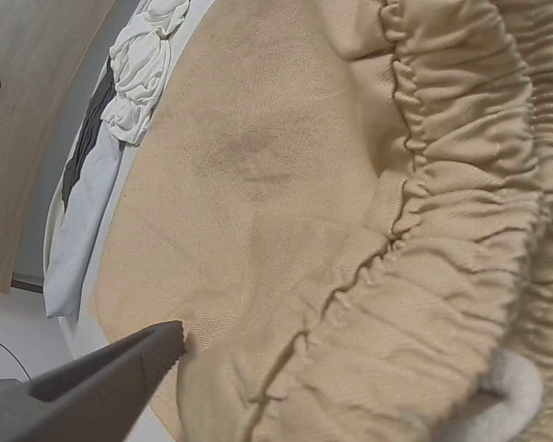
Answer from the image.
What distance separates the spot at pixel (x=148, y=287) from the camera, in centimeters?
Roughly 14.5 centimeters.

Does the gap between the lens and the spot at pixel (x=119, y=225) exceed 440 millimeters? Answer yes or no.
No.

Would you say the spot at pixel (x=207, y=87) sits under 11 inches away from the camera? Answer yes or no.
Yes.

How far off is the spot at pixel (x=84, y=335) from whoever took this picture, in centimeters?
Roughly 36.2 centimeters.

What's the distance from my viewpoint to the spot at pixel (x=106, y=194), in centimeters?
Roughly 40.2 centimeters.

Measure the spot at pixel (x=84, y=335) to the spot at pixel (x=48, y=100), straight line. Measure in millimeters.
Roughly 788 millimeters.

